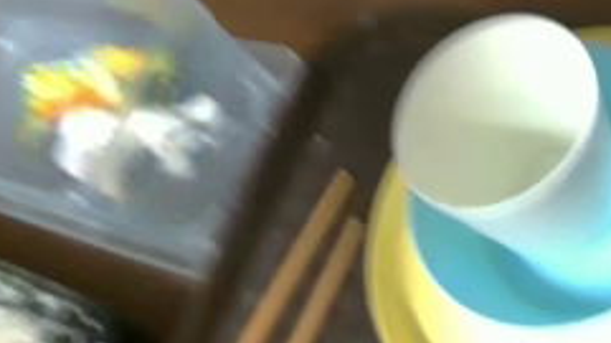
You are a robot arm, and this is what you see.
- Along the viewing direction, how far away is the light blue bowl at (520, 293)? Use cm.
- ~32.7 cm
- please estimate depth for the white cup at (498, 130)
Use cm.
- ~29.1 cm
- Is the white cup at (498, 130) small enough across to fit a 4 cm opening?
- no
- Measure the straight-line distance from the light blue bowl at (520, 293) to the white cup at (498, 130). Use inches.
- ~2.9 in
